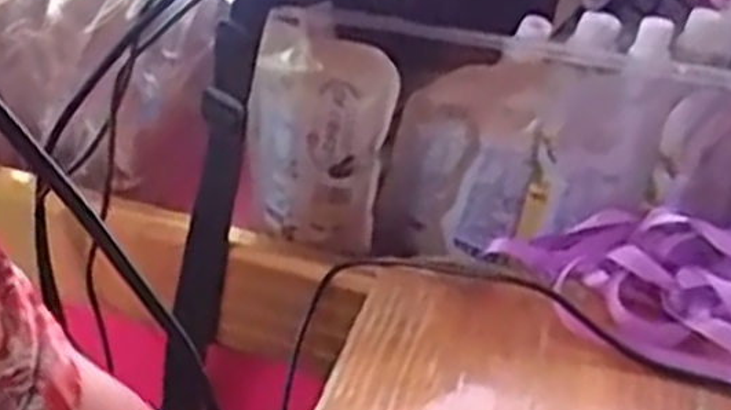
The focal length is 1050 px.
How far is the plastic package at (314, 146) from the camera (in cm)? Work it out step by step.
Opposite edges: (322, 14), (278, 238)
Actual size ~ 12.7 cm
Apparent size = sqrt((322 - 278)**2 + (238 - 14)**2) = 228 px
Depth = focal length * actual size / apparent size = 1050 * 12.7 / 228 = 58.5 cm
